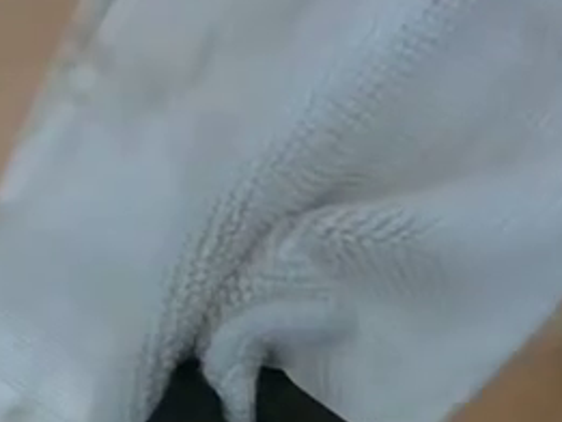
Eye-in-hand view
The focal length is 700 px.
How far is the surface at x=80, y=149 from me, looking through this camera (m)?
0.230 m
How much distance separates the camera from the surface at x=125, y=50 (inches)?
9.4 in
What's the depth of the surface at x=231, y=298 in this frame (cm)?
11.0 cm
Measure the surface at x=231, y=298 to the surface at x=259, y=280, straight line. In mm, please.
5 mm
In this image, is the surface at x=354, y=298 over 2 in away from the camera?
yes
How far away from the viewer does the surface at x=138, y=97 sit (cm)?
23.0 cm
